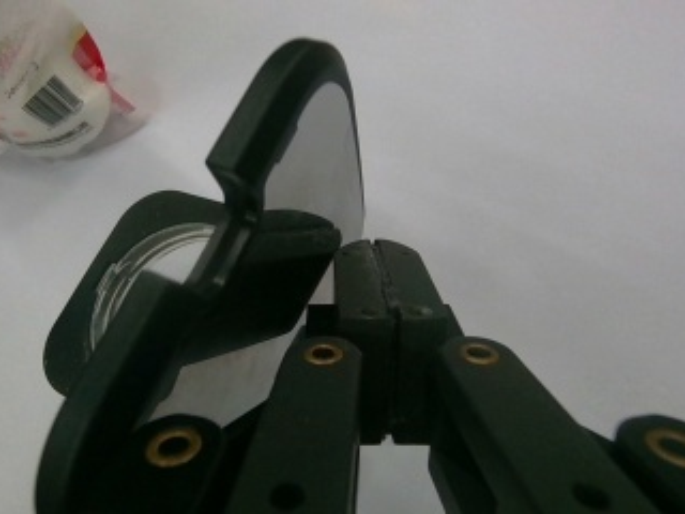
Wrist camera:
the point at (435,399) distance from lens (inches): 3.0
straight-line distance the point at (508,208) to the point at (153,123) (inches): 8.9
more remote of the point at (317,403) and the point at (508,208): point at (508,208)
Euclidean distance the point at (112,73) to the point at (435,399) (inches): 13.7
